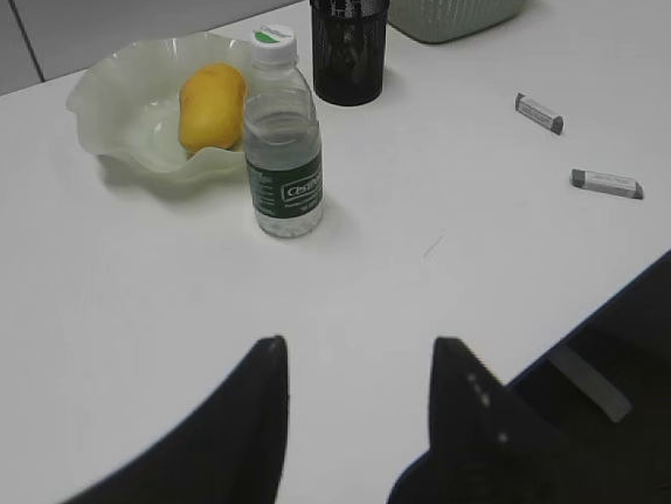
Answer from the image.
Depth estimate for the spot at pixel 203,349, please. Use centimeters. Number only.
41.3

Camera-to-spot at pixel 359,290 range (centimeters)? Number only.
44.8

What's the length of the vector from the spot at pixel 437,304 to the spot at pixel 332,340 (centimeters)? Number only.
8.6

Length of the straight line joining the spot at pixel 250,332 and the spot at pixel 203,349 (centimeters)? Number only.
3.4

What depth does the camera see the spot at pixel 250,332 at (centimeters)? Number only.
42.2

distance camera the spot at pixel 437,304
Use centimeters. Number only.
43.9

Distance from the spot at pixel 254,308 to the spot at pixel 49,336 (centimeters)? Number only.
14.5

